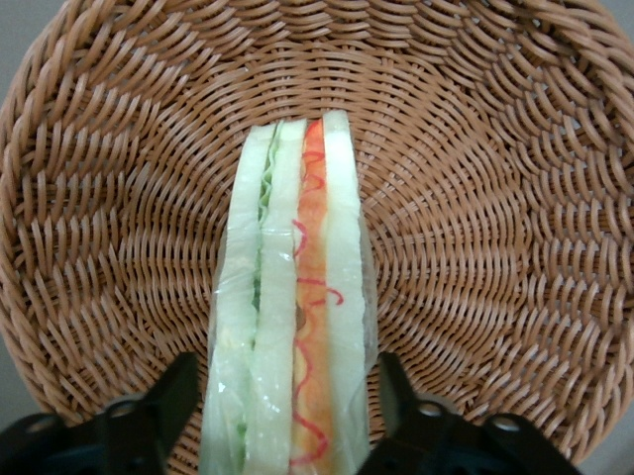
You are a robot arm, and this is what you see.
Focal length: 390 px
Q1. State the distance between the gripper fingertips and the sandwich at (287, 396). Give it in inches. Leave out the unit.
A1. 2.2

